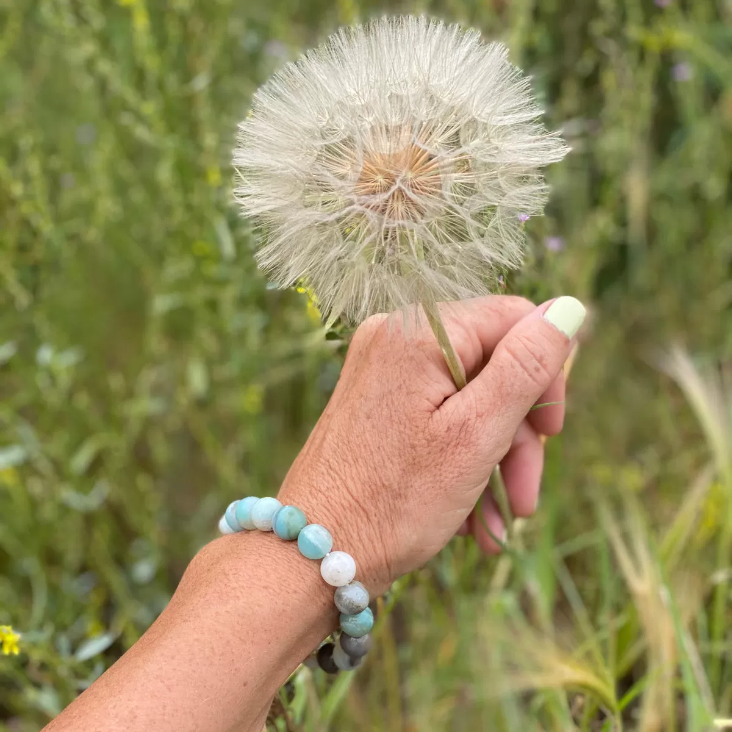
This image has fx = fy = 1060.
the white dandelion seed located at <394, 166> how wide
3.6 in
